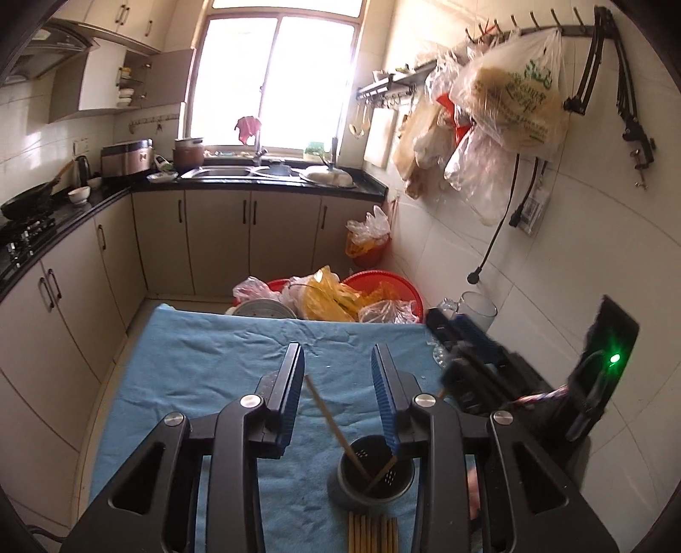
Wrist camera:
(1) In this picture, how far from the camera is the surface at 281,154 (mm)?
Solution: 1716 millimetres
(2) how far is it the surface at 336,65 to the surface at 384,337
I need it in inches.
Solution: 74.2 inches
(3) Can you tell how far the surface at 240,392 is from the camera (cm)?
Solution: 36.8 centimetres
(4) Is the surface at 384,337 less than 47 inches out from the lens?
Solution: yes
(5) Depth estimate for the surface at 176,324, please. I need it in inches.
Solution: 17.7 inches
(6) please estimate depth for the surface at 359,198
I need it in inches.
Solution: 53.3 inches
